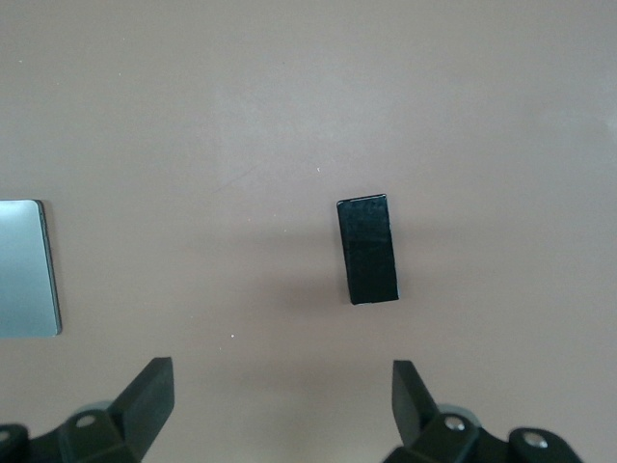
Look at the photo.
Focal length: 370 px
* **measured depth of the surface at (228, 395):** 592 mm
* **the surface at (568, 374) depth (from camera):** 575 mm
* **depth at the surface at (198, 216):** 546 mm
* **camera-to-surface at (125, 109) distance:** 524 mm
* **distance from camera to the surface at (323, 119):** 522 mm
* **the surface at (198, 216)–the surface at (228, 395) distance:** 289 mm
* **depth to the surface at (142, 201):** 544 mm
